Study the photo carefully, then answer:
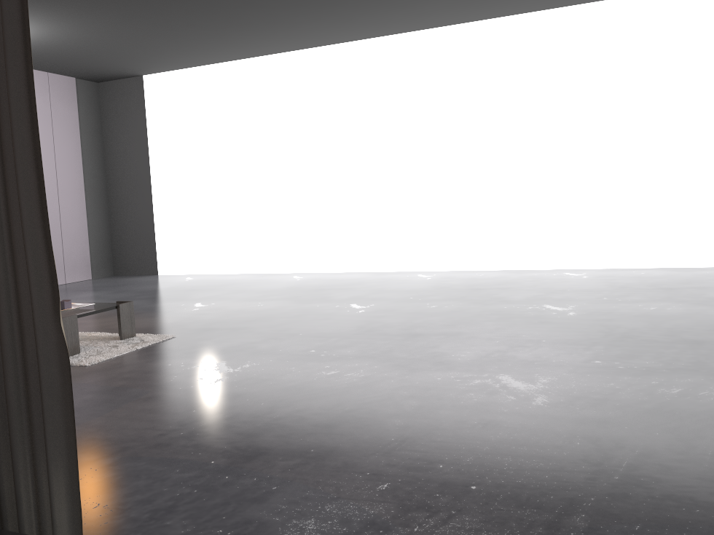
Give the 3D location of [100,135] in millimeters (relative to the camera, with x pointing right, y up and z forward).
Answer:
(-3962, 2040, 9869)

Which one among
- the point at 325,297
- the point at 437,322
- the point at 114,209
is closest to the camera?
the point at 437,322

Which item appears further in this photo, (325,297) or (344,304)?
(325,297)

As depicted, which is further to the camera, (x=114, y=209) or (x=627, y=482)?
(x=114, y=209)

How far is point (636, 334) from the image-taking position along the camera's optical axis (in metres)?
4.07

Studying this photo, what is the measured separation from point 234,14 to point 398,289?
3.40 m

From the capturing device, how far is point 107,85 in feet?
32.0

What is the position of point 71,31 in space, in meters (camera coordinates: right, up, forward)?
(-3.16, 2.62, 7.02)

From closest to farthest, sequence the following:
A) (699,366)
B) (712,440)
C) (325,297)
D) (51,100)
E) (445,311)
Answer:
(712,440) < (699,366) < (445,311) < (325,297) < (51,100)

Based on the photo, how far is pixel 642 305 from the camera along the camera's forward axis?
5037 mm

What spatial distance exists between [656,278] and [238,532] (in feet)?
18.5

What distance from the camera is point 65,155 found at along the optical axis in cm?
921

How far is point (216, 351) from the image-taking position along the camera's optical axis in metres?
4.26

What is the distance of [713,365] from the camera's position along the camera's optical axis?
3294 millimetres

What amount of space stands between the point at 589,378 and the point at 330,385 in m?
1.28

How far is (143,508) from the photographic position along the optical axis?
2077mm

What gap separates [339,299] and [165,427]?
3498mm

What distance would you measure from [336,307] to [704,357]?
3.08 m

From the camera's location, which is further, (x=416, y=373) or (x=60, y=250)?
(x=60, y=250)

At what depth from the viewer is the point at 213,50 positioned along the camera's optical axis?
8250 millimetres

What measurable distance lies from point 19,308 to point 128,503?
0.93 m

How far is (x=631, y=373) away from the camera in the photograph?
3236 mm

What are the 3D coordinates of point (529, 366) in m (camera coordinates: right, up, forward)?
(0.92, -0.53, 3.48)
